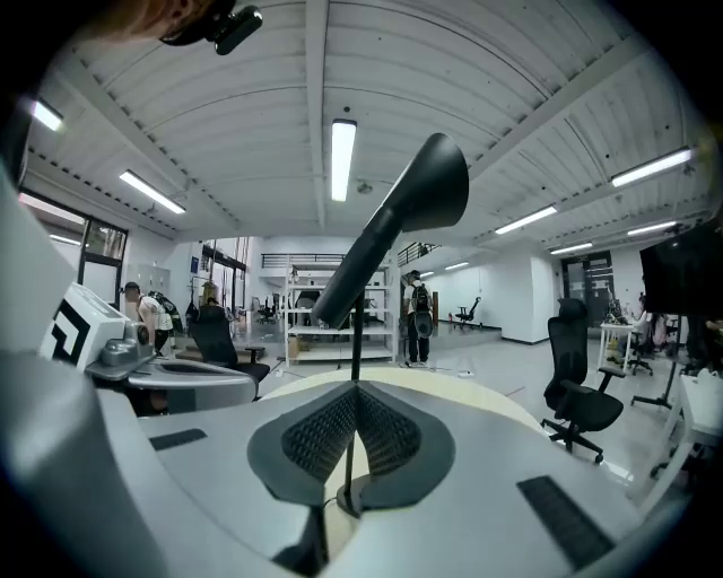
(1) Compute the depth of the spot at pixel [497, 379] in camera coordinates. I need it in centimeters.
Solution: 203.0 centimeters.
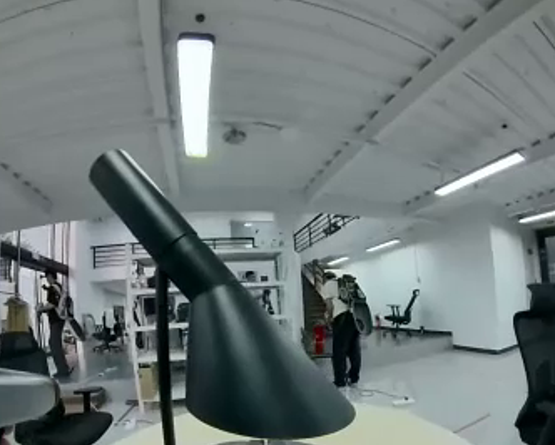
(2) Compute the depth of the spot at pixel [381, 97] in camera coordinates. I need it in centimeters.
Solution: 234.9 centimeters.
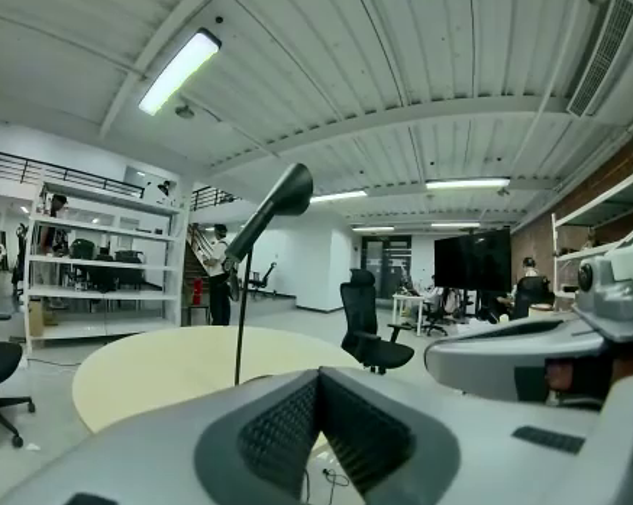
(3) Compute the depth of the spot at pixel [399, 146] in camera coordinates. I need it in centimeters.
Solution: 289.6 centimeters.
